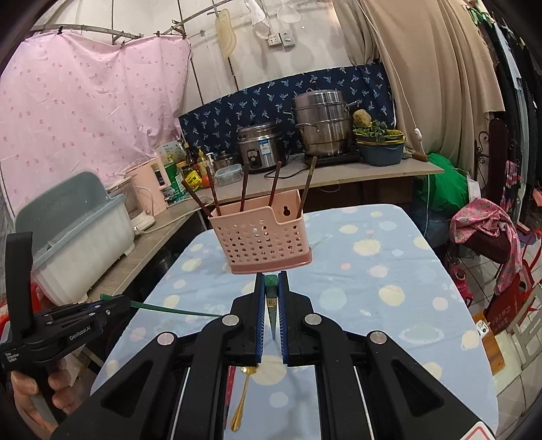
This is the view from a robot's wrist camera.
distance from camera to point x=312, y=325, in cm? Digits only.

7.3

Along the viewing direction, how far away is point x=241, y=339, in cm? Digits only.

7.0

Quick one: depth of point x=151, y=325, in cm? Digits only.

36.7

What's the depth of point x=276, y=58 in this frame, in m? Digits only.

1.076

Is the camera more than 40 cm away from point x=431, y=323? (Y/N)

N.

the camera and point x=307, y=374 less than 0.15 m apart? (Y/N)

N.

